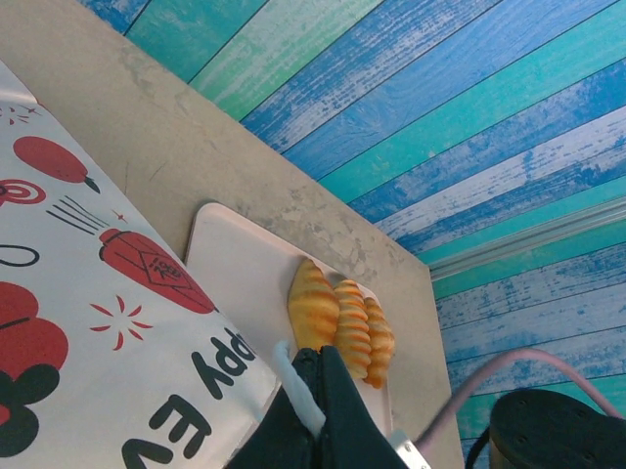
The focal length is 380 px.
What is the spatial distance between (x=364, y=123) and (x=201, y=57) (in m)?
0.262

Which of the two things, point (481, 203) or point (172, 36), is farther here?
point (481, 203)

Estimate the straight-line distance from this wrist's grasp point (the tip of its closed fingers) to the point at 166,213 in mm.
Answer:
364

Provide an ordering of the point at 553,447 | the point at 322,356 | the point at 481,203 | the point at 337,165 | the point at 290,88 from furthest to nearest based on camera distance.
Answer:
the point at 481,203, the point at 337,165, the point at 290,88, the point at 553,447, the point at 322,356

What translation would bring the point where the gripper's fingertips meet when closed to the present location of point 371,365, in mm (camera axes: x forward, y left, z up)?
(465, -82, -159)

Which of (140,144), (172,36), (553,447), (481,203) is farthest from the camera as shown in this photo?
(481,203)

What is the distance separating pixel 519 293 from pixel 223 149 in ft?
2.352

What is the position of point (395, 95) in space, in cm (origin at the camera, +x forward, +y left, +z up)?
(57.5, -12.2, 21.1)

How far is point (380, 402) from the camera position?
0.588 m

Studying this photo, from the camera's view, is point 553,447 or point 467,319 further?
point 467,319

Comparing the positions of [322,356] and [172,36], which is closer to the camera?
[322,356]

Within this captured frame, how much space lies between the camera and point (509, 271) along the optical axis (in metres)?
0.891

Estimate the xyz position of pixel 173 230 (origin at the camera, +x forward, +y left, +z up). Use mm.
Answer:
(415, 154, 5)

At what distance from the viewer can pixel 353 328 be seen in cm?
54.1

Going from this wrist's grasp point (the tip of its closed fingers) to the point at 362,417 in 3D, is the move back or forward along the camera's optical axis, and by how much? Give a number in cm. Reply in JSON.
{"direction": "back", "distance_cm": 3.4}

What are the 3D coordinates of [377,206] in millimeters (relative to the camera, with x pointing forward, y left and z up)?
(797, -130, 59)

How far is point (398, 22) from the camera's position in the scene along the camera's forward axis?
1.592ft

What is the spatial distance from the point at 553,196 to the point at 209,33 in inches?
28.14

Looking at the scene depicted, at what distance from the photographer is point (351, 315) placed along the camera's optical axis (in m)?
0.551

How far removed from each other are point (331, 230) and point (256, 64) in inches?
11.40

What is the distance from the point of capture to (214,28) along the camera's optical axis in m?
0.482

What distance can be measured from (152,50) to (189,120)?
0.107 meters

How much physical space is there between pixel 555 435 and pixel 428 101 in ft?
1.651

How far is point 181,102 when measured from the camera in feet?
1.636

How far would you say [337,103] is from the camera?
0.583 m

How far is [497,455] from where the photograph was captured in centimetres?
19.4

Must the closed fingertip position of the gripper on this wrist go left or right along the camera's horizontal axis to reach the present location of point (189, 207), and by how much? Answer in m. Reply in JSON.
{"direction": "left", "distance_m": 0.147}
